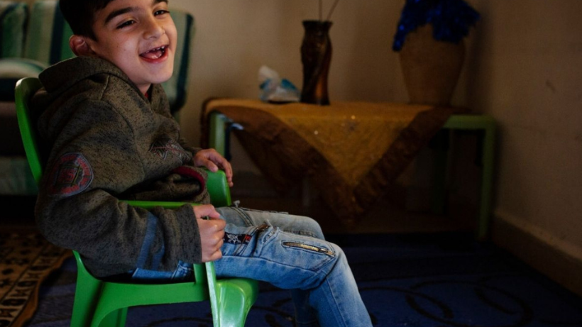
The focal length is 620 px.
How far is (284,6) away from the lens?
2.88 meters

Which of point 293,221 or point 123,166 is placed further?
point 293,221

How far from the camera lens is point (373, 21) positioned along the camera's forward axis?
2945mm

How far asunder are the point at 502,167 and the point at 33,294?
1.61 m

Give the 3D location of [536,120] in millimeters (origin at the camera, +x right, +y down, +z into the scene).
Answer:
(802, -142, 2019)

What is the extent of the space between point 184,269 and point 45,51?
2.02 meters

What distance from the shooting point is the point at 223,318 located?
3.00ft

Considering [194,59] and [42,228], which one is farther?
[194,59]

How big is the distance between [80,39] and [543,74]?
4.91 feet

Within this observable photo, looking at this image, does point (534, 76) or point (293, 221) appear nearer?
point (293, 221)

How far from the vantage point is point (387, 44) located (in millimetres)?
2975

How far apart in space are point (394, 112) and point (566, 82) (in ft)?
1.92

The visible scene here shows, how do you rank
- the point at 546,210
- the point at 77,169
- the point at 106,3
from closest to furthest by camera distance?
1. the point at 77,169
2. the point at 106,3
3. the point at 546,210

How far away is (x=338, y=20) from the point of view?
2.92 m

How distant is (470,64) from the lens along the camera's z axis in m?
2.52

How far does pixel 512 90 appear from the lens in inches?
86.1

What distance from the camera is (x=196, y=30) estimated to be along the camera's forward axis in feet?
9.31

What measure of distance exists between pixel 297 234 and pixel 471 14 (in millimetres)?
1574

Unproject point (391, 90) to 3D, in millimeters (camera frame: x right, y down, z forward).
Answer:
(488, -355, 3024)

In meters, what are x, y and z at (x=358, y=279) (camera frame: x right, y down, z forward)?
(0.20, 0.34, 1.84)

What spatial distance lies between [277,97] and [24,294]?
1132 millimetres

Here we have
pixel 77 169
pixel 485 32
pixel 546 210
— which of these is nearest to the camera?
pixel 77 169

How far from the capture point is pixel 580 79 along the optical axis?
5.85 ft
